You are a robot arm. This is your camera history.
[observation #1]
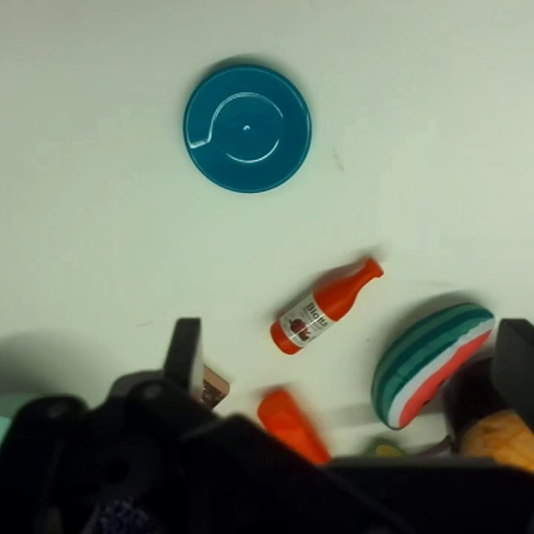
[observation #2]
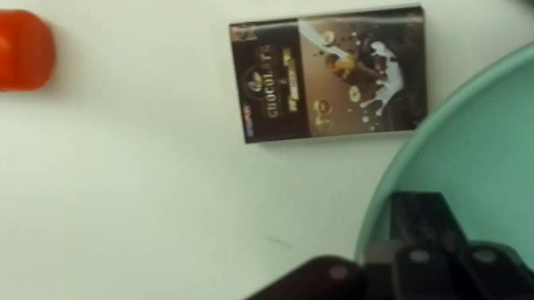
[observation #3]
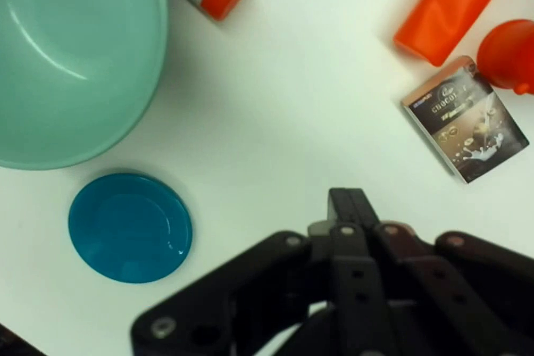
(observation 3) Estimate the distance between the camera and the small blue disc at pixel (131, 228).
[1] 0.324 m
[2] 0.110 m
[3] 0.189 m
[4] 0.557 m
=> 1
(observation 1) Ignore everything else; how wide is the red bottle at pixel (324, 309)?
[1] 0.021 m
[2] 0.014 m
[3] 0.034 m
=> 3
